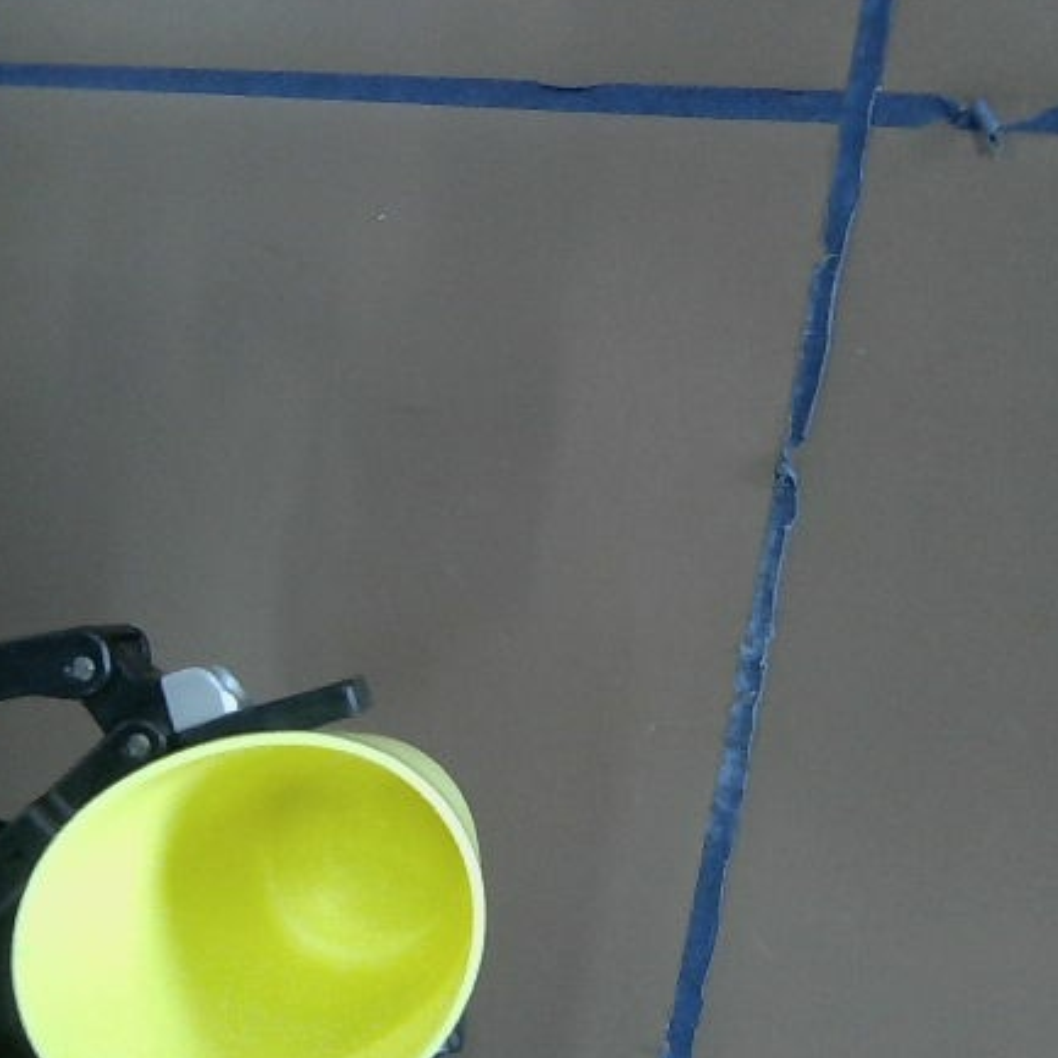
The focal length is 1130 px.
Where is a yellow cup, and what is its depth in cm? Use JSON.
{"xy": [255, 919], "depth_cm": 23.3}
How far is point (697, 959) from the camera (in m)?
0.38
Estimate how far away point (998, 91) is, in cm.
32.5
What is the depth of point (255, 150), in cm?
44.1
